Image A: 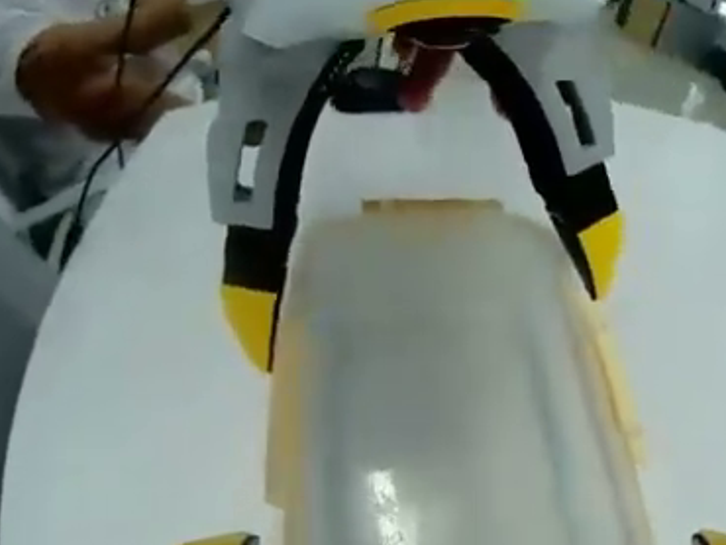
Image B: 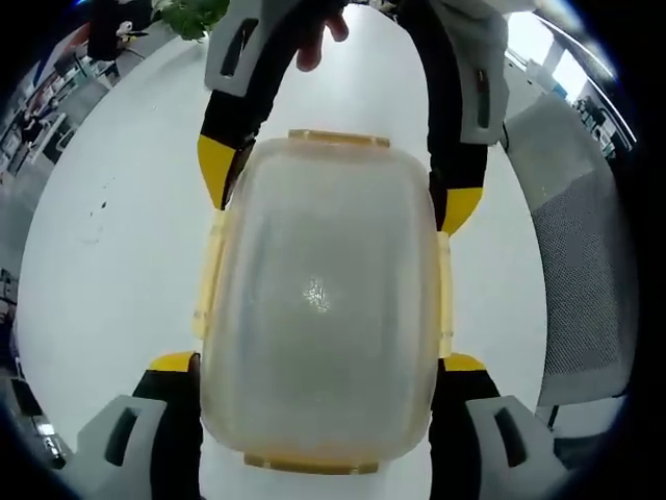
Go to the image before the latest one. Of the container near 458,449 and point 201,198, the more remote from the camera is point 201,198.
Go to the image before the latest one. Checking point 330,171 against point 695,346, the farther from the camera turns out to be point 330,171.
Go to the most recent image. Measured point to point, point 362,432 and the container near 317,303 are 10 cm apart.
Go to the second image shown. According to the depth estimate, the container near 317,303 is 15 cm from the camera.
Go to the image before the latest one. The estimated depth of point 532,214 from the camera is 28 cm.
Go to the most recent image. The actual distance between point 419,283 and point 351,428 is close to 11 cm.
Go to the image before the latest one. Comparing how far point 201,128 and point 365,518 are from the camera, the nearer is point 365,518.
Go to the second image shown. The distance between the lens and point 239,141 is 8 cm.
